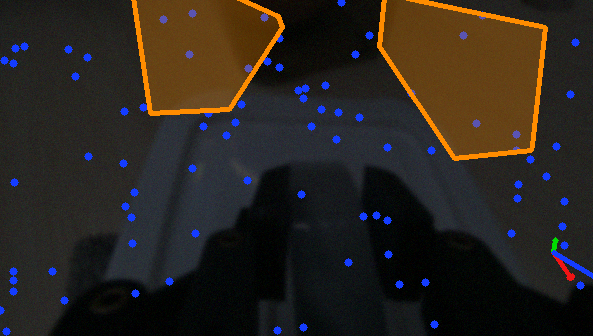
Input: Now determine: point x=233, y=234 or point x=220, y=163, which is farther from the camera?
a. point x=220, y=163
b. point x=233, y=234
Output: a
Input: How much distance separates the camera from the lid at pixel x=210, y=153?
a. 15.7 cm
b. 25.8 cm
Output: a
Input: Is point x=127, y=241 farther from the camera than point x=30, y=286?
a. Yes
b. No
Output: b
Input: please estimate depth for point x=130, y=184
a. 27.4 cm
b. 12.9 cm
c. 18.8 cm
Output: c
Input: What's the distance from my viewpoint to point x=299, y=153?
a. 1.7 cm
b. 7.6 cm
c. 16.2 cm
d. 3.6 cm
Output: c
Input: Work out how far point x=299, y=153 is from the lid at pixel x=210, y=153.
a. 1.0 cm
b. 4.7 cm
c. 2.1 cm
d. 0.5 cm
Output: b
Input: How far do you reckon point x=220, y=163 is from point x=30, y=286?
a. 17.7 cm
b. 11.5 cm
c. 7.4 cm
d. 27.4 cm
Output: b
